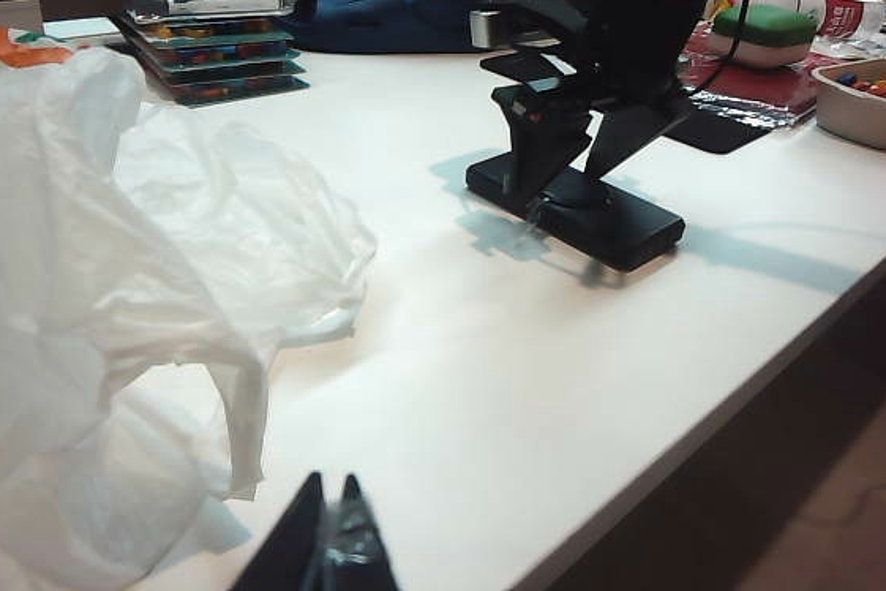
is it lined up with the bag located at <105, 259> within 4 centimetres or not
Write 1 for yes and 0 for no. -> 0
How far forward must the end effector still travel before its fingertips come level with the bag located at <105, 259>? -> That'd be 10.6 centimetres.
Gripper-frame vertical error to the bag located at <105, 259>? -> Go 3.1 centimetres down.
